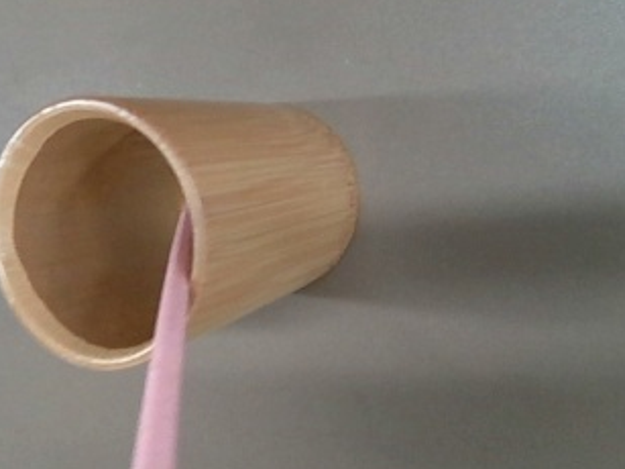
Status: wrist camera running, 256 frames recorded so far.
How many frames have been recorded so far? So far, 256 frames have been recorded.
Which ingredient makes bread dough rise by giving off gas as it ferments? Yeast
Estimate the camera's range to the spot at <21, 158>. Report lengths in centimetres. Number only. 24.2
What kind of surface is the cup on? The cup is on a plain grey surface.
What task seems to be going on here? A thin pink stick is being held at the rim of a wooden cup, perhaps to grip or move the cup.
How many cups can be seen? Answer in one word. One
